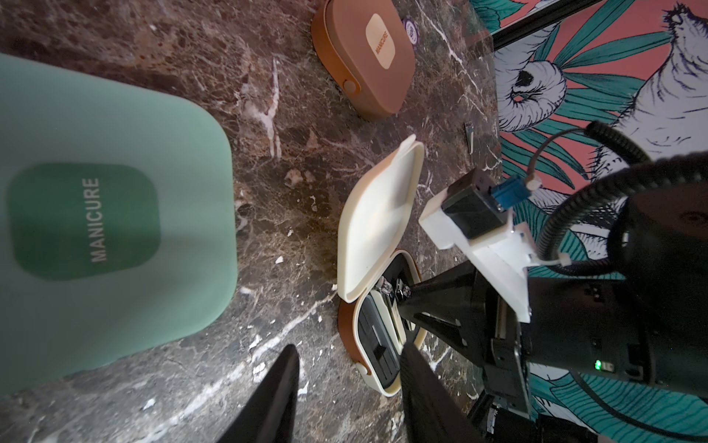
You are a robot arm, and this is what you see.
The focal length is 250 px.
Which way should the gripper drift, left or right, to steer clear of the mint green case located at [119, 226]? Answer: right
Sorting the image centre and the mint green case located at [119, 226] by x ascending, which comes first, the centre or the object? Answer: the object
